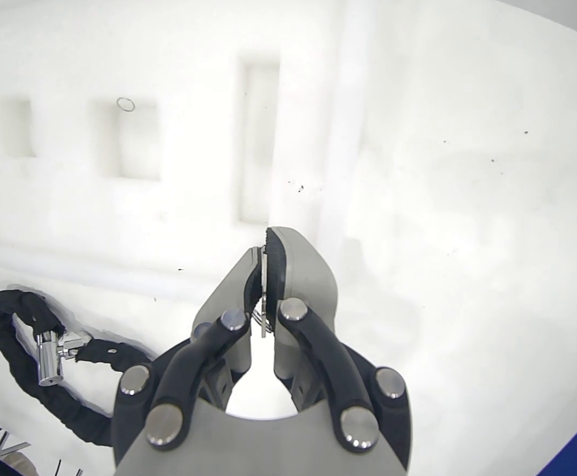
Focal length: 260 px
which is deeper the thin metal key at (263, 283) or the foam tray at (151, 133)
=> foam tray
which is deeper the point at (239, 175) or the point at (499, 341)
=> point at (499, 341)
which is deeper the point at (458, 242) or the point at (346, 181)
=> point at (458, 242)
